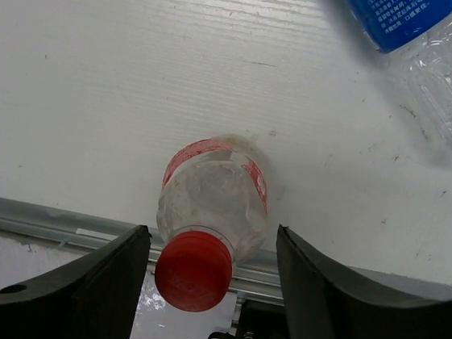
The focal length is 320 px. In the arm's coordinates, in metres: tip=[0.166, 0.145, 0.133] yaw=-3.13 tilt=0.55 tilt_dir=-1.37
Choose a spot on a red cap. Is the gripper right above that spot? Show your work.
Red cap: at (194, 268)
Where the gripper would land: (212, 233)
Gap right in the picture ≈ -0.001 m
Gap up in the picture ≈ 0.002 m
Picture right, in the arm's axes = (cos(yaw), sin(yaw)) = (cos(-3.13), sin(-3.13)) = (-1.000, -0.012)
Picture up, in the arm's axes = (-sin(yaw), cos(yaw)) = (0.012, -1.000)
Move = gap right × picture right + gap up × picture up = -0.001 × (-1.000, -0.012) + 0.002 × (0.012, -1.000) = (0.001, -0.002) m
New position = tip + move = (0.166, 0.145) + (0.001, -0.002) = (0.167, 0.143) m
Distance to move = √(0.001² + (-0.002)²) = 0.002 m
Lined up (within 0.02 m)? 0.002 < 0.02, so yes
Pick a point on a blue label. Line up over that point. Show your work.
Blue label: at (392, 22)
Where the gripper would land: (212, 233)
Gap right in the picture ≈ 0.090 m
Gap up in the picture ≈ 0.099 m
Picture right, in the arm's axes = (cos(yaw), sin(yaw)) = (cos(-3.13), sin(-3.13)) = (-1.000, -0.012)
Picture up, in the arm's axes = (-sin(yaw), cos(yaw)) = (0.012, -1.000)
Move = gap right × picture right + gap up × picture up = 0.090 × (-1.000, -0.012) + 0.099 × (0.012, -1.000) = (-0.089, -0.100) m
New position = tip + move = (0.166, 0.145) + (-0.089, -0.100) = (0.077, 0.045) m
Distance to move = √((-0.089)² + (-0.100)²) = 0.134 m
Already lined up (within 0.02 m)? 0.134 ≥ 0.02, so no
